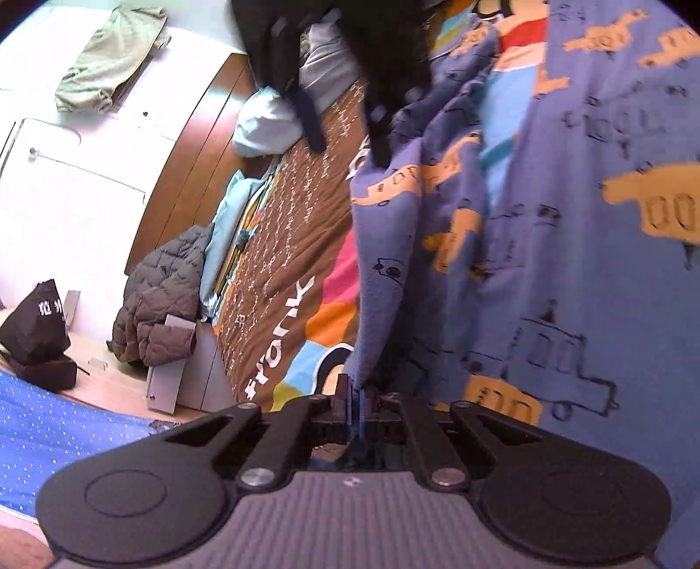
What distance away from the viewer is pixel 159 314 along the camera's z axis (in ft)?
3.790

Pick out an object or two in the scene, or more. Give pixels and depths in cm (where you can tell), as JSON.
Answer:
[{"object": "grey puffer jacket", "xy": [158, 298], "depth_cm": 117.9}, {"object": "low white cabinet", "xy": [174, 376], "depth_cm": 118.6}, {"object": "black bag", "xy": [37, 324]}, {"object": "pants", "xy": [546, 272], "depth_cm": 14.7}, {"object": "bedspread", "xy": [280, 244]}, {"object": "wooden headboard", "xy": [197, 145], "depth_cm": 150.3}]

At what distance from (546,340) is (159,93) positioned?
2197 mm

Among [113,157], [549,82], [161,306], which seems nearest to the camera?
[549,82]

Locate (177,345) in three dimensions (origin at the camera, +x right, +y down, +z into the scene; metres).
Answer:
(-0.684, 0.160, 1.131)

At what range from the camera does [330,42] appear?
610mm

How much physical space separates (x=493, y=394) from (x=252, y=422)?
4.78 inches

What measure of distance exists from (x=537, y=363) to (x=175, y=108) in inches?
83.62

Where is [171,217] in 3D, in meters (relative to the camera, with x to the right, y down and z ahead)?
(-0.982, -0.467, 1.518)

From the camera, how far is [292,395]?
1.205 feet

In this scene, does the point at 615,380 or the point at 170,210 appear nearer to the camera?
the point at 615,380

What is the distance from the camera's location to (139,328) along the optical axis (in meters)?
1.156

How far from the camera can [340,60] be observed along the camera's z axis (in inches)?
25.61

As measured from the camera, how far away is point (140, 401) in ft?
3.844

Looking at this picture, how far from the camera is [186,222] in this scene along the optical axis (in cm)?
154.5

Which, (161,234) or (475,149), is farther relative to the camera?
(161,234)

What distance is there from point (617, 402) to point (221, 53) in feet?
7.667

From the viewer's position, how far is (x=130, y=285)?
140.6cm
